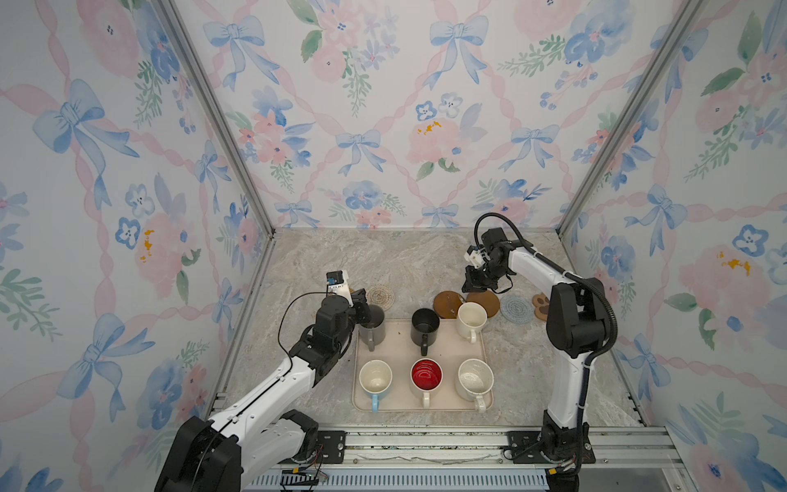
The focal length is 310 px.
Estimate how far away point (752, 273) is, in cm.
58.7
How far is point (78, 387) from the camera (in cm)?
51.2
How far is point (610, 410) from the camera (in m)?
0.82
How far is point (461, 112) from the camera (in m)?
0.91
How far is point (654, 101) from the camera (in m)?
0.83
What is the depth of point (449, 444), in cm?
76.8
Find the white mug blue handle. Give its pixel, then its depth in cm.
(375, 377), 84.4 cm
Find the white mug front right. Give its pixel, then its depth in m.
(475, 377), 0.853 m
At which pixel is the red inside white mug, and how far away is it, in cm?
(426, 374), 85.4 cm
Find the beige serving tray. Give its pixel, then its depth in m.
(450, 349), 0.918 m
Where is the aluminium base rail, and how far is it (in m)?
(390, 460), 0.744 m
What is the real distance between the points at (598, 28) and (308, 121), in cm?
79.8
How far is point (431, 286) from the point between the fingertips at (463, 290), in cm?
12.3
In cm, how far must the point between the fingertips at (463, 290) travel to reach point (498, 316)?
14.3
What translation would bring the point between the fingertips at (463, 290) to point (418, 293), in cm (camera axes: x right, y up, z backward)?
-14.1, -1.7, -6.0
